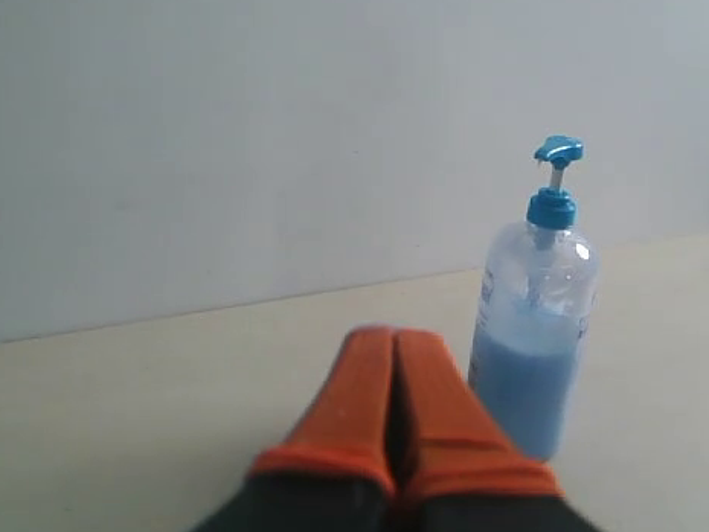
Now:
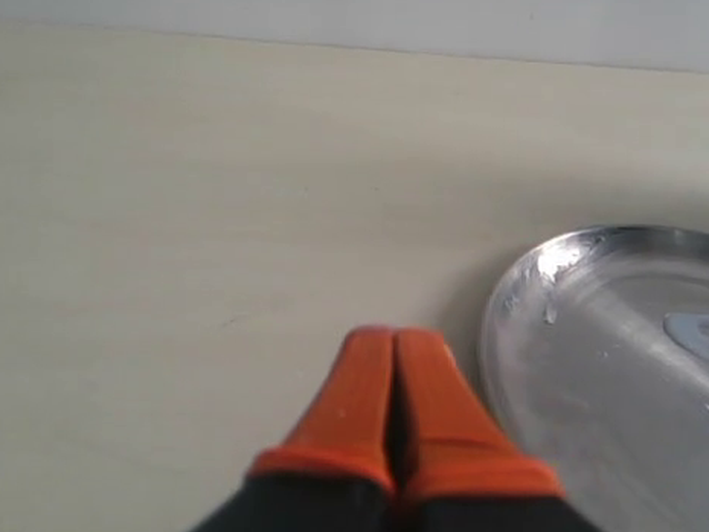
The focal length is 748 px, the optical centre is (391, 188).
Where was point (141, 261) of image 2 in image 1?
out of view
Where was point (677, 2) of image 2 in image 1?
[338, 237]
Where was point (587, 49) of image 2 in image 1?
[274, 288]
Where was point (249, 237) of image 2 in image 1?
out of view
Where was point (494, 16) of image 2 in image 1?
[184, 280]
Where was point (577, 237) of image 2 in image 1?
hidden
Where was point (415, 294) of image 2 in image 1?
out of view
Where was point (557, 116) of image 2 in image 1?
[254, 367]
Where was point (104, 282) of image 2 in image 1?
out of view
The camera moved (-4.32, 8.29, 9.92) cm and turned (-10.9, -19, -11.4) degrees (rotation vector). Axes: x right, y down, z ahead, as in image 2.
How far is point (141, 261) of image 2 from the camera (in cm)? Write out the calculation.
Match in image 1: out of view, so can't triangulate
Depth by eye ≈ 40.3 cm
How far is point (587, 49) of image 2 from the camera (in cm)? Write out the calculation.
Match in image 1: (274, 288)
Lens distortion: small
With the camera's turn undone = (274, 288) rotated by (10.9, 19, 11.4) degrees = (520, 145)
Disparity in y = 145 - 49 = 96 px
Pixels from centre = 145 - 188 = -43 px
Depth = (focal length * move down - pixels from centre * move ahead) / disparity = (748 * 8.29 - (-43) * 9.92) / 96 = (6200.92 - (-426.56)) / 96 = 6627.48 / 96 = 69.0 cm
